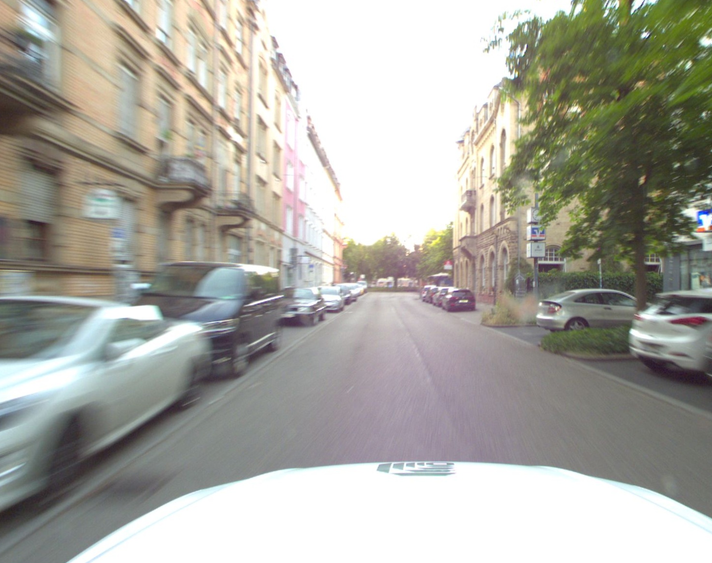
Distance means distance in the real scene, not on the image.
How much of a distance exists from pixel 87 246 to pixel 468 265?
35.5 m

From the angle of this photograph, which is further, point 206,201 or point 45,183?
point 206,201

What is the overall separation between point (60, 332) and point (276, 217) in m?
27.9

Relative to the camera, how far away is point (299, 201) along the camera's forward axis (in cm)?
4034

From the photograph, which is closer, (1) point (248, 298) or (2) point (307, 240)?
(1) point (248, 298)

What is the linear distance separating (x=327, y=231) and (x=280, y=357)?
5103 cm

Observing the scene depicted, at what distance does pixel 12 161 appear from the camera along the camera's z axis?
1004 centimetres

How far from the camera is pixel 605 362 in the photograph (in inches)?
353

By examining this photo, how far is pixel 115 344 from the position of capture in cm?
445

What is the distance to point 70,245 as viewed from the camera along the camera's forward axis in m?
11.8

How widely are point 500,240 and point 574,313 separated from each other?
59.8 feet

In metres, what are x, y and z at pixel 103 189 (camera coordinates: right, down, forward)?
(-5.93, -2.18, 12.12)

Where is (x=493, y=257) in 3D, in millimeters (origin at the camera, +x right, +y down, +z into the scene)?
(10136, -1714, 33498)

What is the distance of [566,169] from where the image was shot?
420 inches

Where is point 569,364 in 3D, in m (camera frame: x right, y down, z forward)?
(4.16, 1.59, 8.74)

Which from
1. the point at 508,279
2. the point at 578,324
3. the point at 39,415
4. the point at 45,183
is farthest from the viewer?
the point at 508,279

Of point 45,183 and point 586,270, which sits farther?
point 586,270

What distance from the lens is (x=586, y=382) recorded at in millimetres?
7159

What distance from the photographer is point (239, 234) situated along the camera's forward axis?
24572mm

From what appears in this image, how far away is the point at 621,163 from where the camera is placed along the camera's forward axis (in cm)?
845

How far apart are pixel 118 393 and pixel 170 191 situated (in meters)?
12.5

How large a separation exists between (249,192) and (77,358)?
23032 mm

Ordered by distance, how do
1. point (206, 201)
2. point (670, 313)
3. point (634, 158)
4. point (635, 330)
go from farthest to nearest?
point (206, 201) → point (634, 158) → point (635, 330) → point (670, 313)
